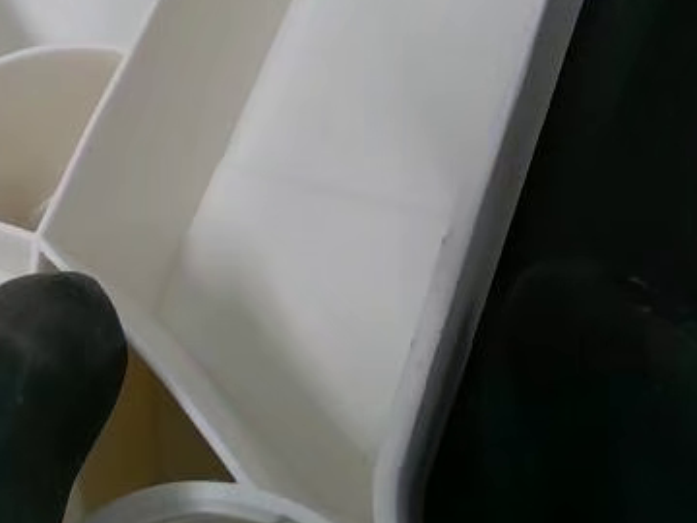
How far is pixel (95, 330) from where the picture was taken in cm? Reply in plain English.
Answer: The distance from the camera to pixel (95, 330) is 9.3 cm.
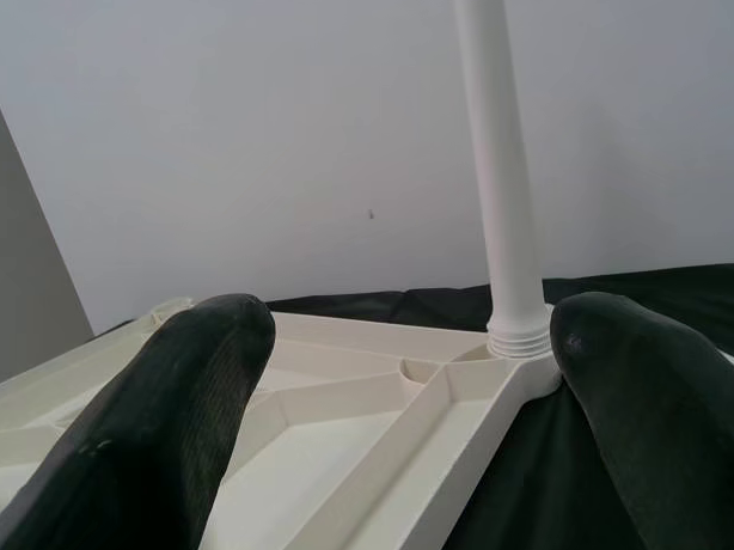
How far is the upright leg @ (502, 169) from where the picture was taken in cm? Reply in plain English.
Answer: The distance from the camera to the upright leg @ (502, 169) is 31.3 cm.
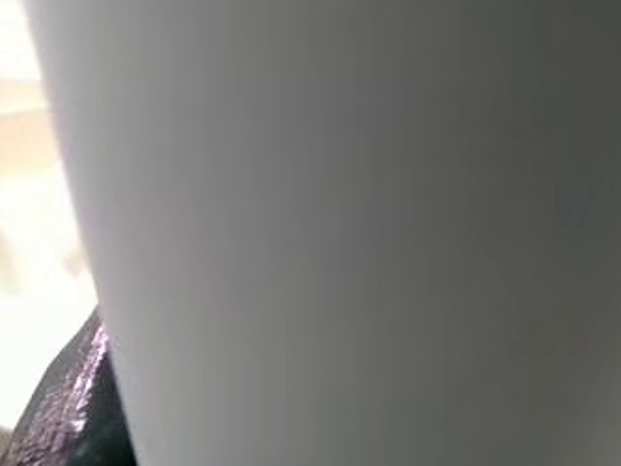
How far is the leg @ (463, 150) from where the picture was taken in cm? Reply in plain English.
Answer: The distance from the camera to the leg @ (463, 150) is 4.5 cm.
